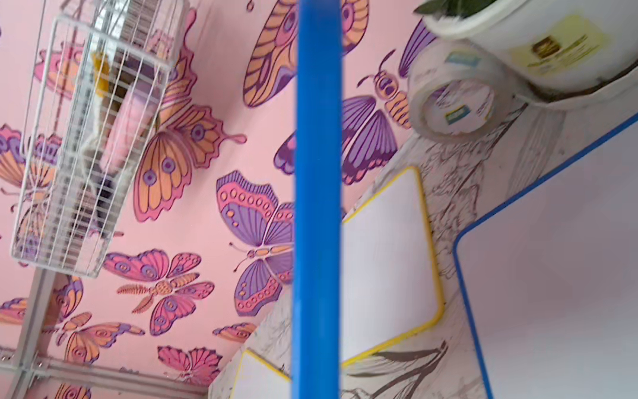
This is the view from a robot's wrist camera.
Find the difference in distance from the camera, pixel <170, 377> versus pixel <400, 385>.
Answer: Behind pixel <400, 385>, at a greater camera distance, sits pixel <170, 377>, by 485 mm.
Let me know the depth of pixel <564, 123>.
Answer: The z-distance from the camera to pixel <564, 123> is 382 mm.
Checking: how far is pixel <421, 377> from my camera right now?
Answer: The estimated depth of pixel <421, 377> from the camera is 414 mm.
